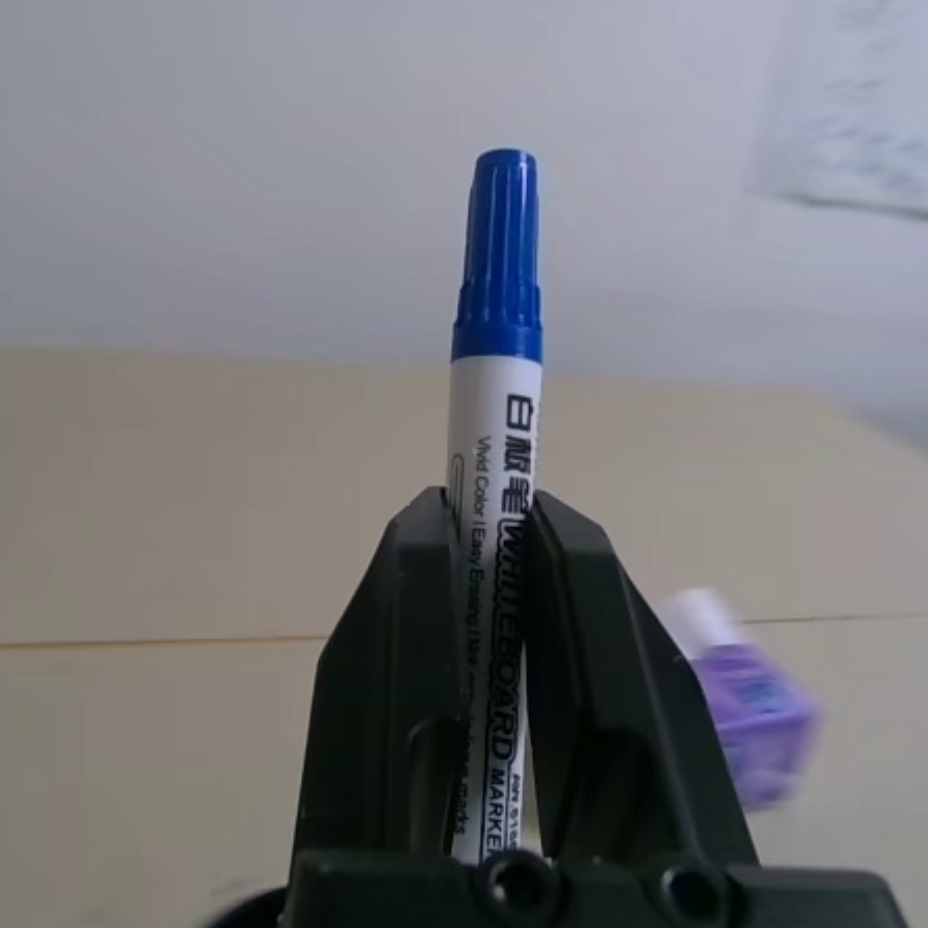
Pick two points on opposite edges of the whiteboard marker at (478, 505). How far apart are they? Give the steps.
Real size ≈ 1.1 cm
Endpoints: (450, 505), (527, 507)
Apparent size = sqrt((527 - 450)^2 + (507 - 505)^2) = 77 px
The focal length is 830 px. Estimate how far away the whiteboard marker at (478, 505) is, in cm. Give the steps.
Distance from the camera = focal length * real size / apparent size = 830 * 1.1 / 77 = 11.9 cm
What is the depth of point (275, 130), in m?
0.896
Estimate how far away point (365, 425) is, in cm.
78.8
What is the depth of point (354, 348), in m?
1.018
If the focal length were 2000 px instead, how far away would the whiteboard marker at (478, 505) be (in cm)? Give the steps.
Distance from the camera = focal length * real size / apparent size = 2000 * 1.1 / 77 = 28.6 cm
